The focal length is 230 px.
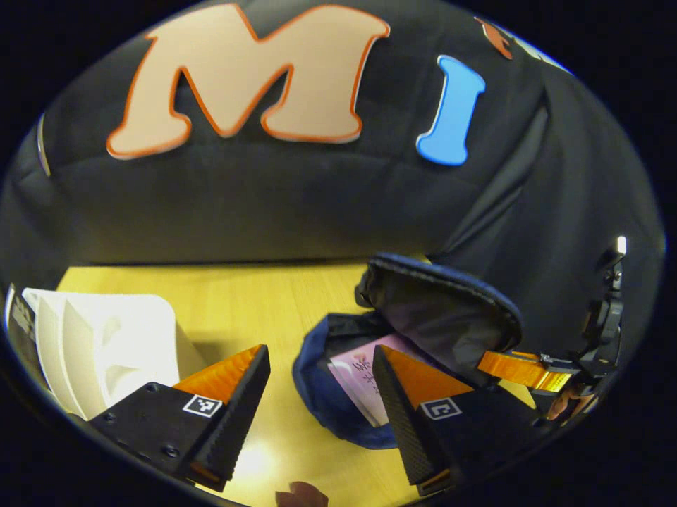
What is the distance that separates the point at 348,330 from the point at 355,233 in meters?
0.23

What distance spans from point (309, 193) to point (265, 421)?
437mm

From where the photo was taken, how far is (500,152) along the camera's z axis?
396 mm

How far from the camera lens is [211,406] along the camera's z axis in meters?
0.06

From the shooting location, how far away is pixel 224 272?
48.7 centimetres

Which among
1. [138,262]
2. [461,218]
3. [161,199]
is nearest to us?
[161,199]

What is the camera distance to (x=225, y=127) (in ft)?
0.73

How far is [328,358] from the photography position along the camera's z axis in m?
0.34

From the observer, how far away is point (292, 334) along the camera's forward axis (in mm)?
399

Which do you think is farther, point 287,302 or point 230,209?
point 287,302

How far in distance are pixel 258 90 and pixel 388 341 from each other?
47.9 centimetres

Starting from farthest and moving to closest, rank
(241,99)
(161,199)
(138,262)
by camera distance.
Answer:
(138,262)
(161,199)
(241,99)

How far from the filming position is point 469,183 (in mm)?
450

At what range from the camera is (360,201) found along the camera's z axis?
0.41m

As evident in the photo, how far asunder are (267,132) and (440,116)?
0.29 meters

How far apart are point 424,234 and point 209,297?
21.22 inches

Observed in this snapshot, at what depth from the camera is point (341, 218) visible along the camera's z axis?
433 millimetres

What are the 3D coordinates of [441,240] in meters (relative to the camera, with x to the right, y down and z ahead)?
(0.291, -0.042, 0.592)

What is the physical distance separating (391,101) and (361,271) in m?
0.45

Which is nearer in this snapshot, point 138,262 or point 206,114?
point 206,114

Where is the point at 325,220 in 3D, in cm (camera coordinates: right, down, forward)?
(-2.4, -7.1, 42.4)

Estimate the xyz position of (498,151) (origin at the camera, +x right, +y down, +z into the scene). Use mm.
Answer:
(396, -283, 391)

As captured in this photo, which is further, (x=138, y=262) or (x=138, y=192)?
(x=138, y=262)
